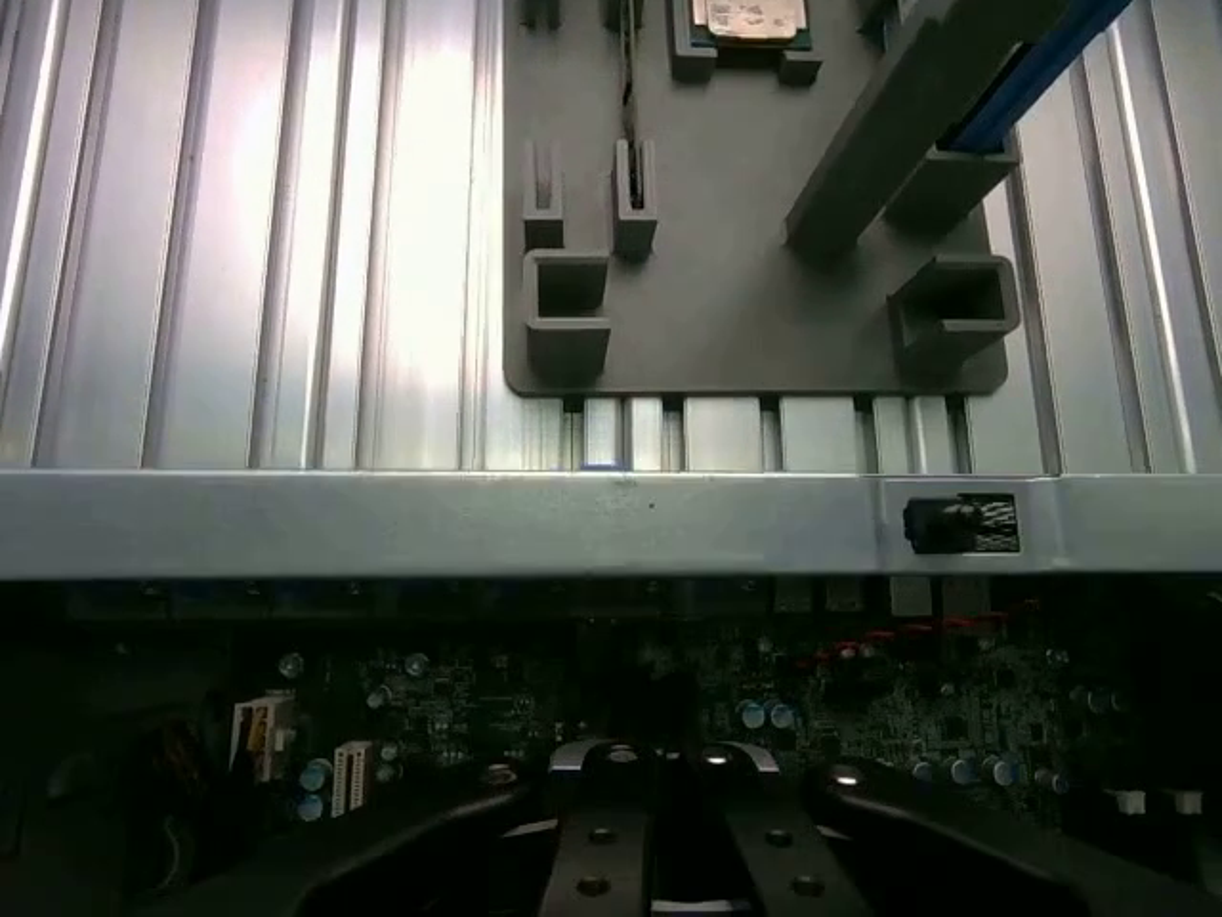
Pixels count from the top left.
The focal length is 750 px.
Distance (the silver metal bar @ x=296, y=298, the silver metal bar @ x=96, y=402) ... 8.4 cm
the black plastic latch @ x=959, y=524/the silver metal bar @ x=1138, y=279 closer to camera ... the black plastic latch
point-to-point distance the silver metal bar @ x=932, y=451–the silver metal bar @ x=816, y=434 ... 4.9 cm
